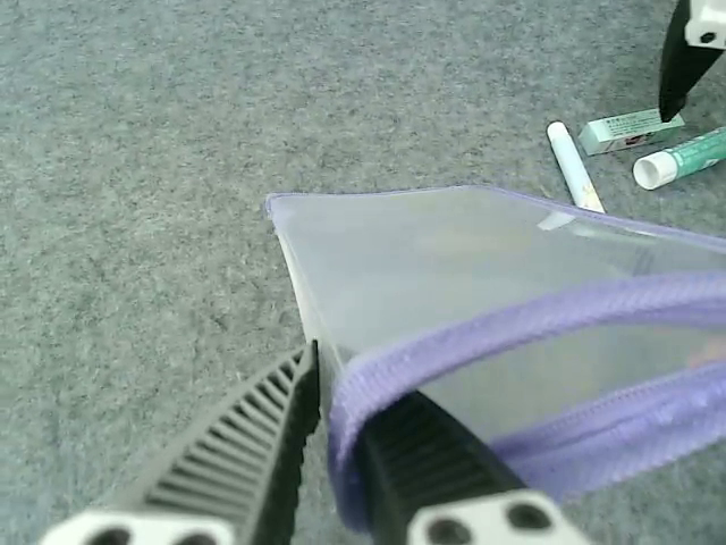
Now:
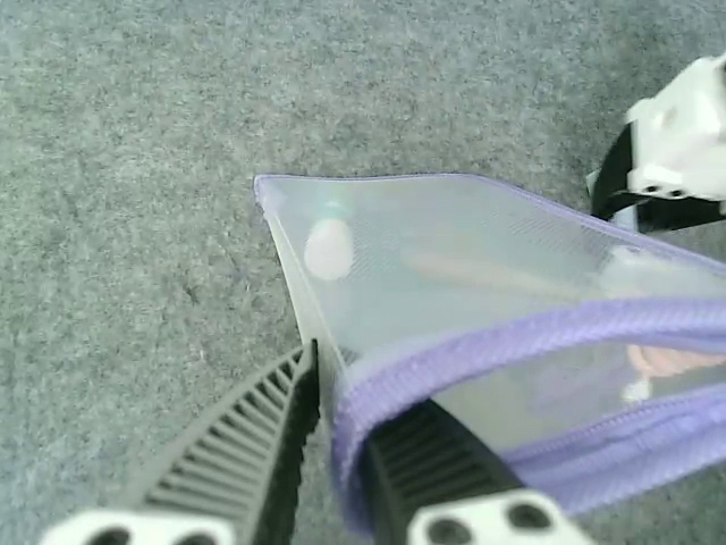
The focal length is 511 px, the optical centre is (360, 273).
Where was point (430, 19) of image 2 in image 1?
[393, 51]
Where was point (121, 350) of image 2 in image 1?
[160, 389]
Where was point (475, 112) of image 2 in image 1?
[455, 112]
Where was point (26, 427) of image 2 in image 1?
[75, 483]
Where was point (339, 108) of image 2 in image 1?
[328, 136]
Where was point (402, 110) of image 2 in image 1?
[386, 126]
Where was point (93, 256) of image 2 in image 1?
[123, 307]
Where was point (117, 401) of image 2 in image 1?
[162, 440]
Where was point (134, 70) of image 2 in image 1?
[140, 149]
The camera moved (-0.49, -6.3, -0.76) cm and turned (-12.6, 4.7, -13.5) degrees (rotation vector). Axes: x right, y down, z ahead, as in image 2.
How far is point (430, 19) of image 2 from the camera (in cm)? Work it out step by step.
In image 1: (393, 51)
Lens distortion: small
With the camera's turn undone = (393, 51) rotated by (12.6, -4.7, 13.5) degrees = (424, -85)
Shift in y = -85 - 19 = -104 px
Pixels from centre = -85 - 273 = -358 px
Depth = (focal length × move down - pixels from centre × move ahead) / shift = (511 × (-6.3) - (-358) × (-0.76)) / (-104) = (-3219.3 - 272.08) / (-104) = -3491.38 / (-104) = 33.6 cm
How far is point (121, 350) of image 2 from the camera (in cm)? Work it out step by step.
In image 1: (160, 389)
Lens distortion: small
With the camera's turn undone = (160, 389) rotated by (12.6, -4.7, 13.5) degrees = (105, 222)
Shift in y = 222 - 350 = -128 px
Pixels from centre = 222 - 273 = -51 px
Depth = (focal length × move down - pixels from centre × move ahead) / shift = (511 × (-6.3) - (-51) × (-0.76)) / (-128) = (-3219.3 - 38.76) / (-128) = -3258.06 / (-128) = 25.5 cm
